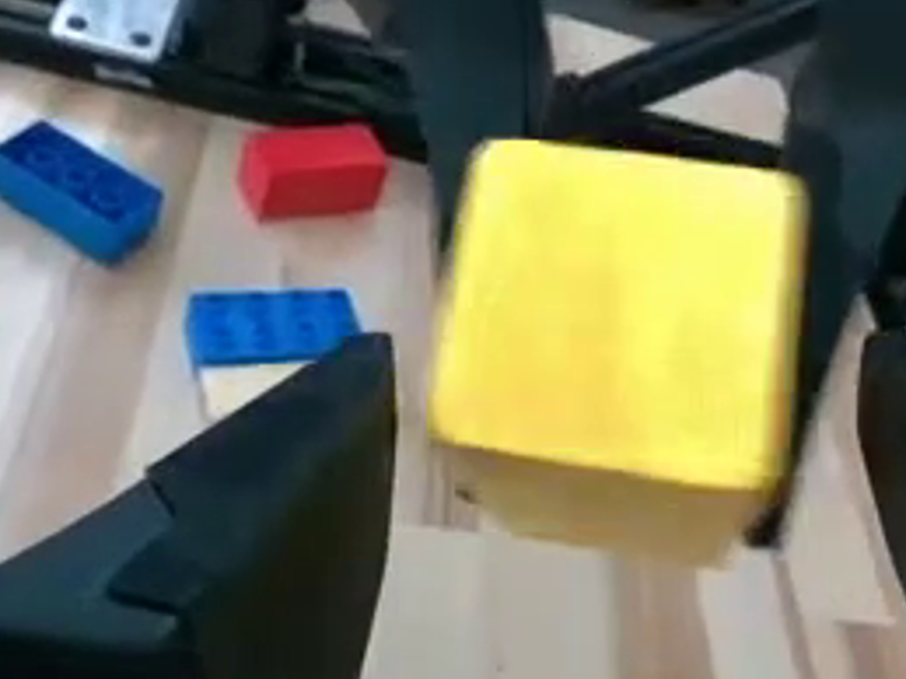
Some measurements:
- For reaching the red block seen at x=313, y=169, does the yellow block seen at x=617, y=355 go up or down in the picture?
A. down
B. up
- B
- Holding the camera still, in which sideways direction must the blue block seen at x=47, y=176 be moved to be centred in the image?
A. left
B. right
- B
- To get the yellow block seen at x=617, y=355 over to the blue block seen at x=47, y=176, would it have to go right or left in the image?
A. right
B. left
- B
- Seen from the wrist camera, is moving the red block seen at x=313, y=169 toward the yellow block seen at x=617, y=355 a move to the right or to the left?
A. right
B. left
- A
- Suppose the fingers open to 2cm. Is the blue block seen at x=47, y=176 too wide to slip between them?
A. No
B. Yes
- B
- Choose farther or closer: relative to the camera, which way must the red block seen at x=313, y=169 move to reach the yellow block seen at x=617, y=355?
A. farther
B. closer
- B
